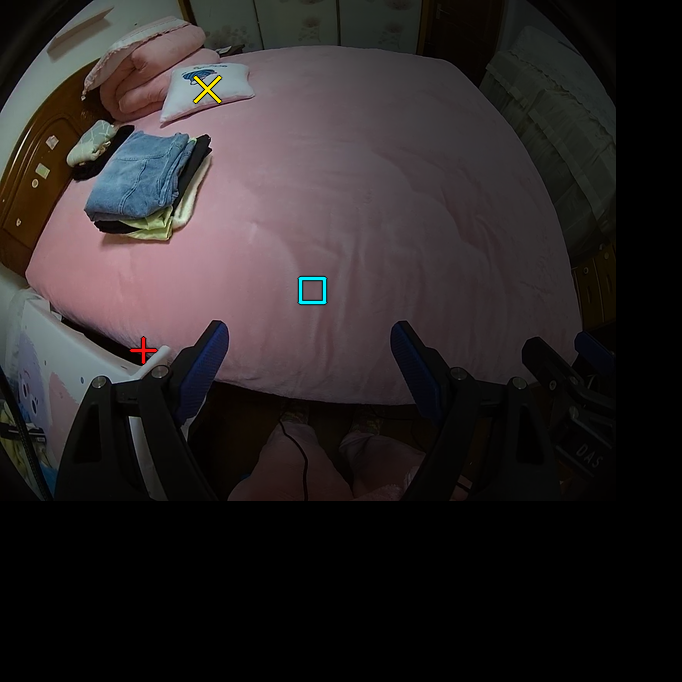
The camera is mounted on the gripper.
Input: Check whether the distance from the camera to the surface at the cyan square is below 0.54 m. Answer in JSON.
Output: {"value": true}
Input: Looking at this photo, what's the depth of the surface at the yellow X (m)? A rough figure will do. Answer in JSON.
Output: {"value_m": 0.69}
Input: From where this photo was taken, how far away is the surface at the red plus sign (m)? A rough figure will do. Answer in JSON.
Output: {"value_m": 0.40}
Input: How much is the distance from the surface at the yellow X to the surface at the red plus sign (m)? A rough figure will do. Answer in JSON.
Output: {"value_m": 0.91}
